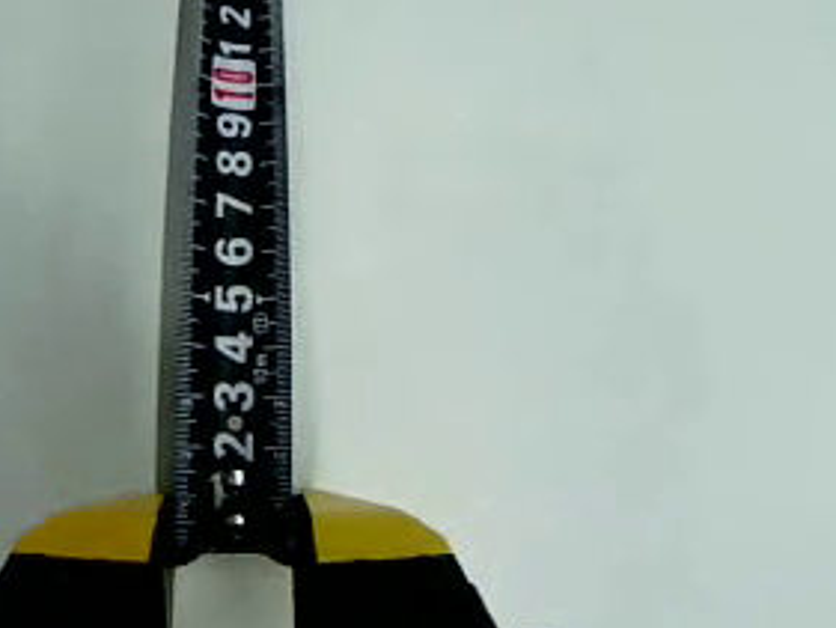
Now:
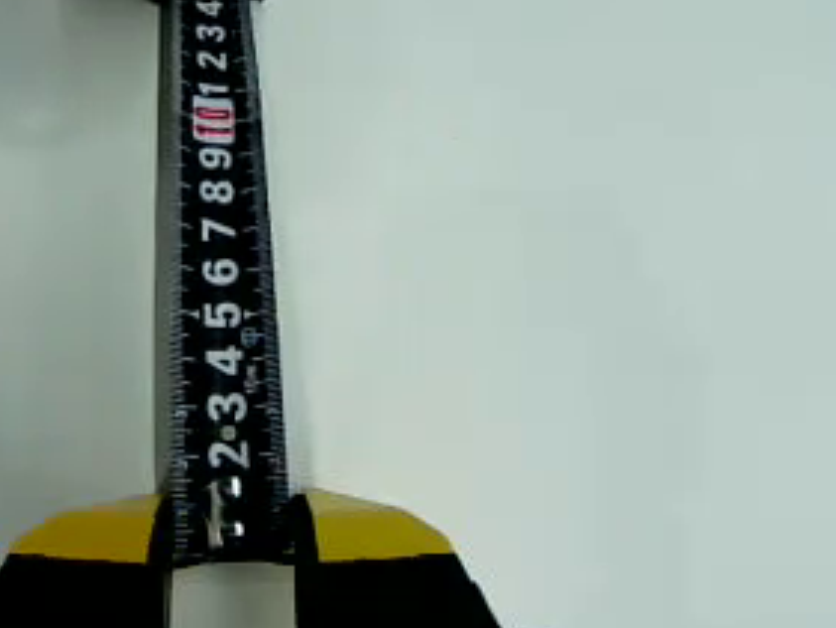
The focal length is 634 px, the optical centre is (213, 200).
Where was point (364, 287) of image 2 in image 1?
[368, 11]
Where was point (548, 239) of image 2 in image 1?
[531, 1]
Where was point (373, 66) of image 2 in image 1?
out of view
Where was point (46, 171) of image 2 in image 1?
out of view
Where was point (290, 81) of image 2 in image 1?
out of view
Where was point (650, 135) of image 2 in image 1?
out of view
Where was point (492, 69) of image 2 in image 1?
out of view
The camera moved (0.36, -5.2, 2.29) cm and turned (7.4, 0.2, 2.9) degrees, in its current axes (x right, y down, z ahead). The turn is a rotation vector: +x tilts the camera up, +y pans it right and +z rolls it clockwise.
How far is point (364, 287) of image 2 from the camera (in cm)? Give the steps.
Same point in image 1: (368, 11)
Lens distortion: too large to triangulate
Estimated depth ≈ 14.5 cm
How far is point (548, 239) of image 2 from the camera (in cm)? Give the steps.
Same point in image 1: (531, 1)
Lens distortion: too large to triangulate
Estimated depth ≈ 14.9 cm
